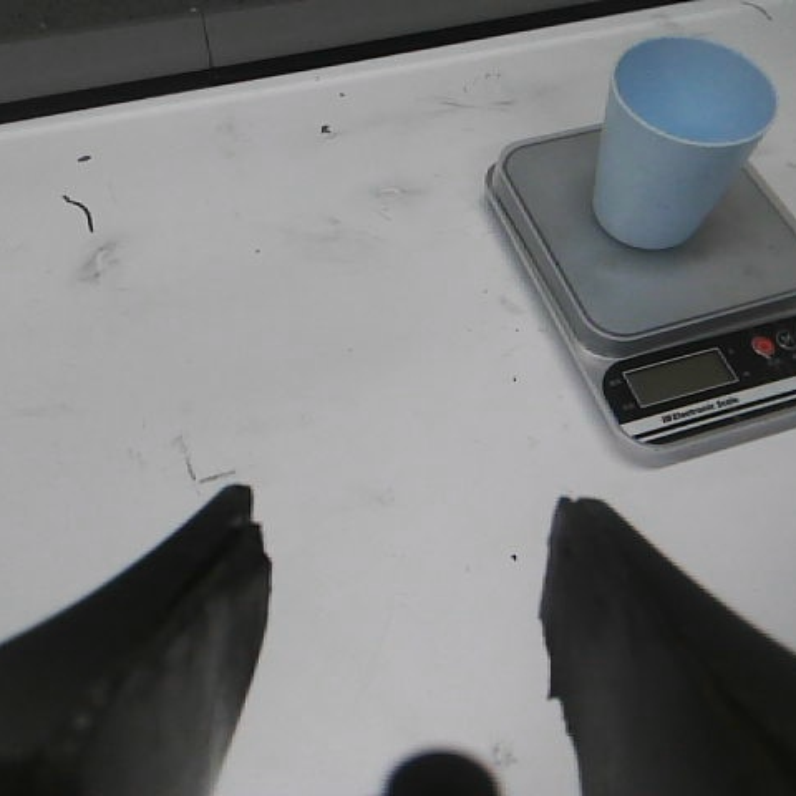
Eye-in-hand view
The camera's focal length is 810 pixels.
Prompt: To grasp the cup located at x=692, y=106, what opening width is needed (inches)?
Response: Approximately 2.7 inches.

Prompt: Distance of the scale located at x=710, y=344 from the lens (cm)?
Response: Approximately 41.5 centimetres.

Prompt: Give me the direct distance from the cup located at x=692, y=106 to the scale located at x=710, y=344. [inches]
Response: Approximately 4.7 inches.

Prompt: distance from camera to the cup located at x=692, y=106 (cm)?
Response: Approximately 41.2 centimetres.

